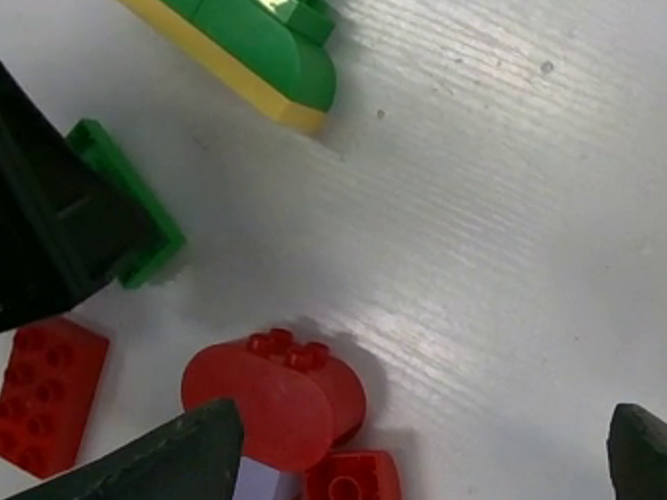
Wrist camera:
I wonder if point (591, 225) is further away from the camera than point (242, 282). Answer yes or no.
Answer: No.
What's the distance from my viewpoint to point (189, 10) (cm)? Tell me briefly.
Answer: I'd say 28.7 cm.
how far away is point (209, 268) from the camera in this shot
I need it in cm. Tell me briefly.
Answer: 32.5 cm, roughly.
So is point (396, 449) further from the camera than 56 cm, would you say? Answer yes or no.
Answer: No.
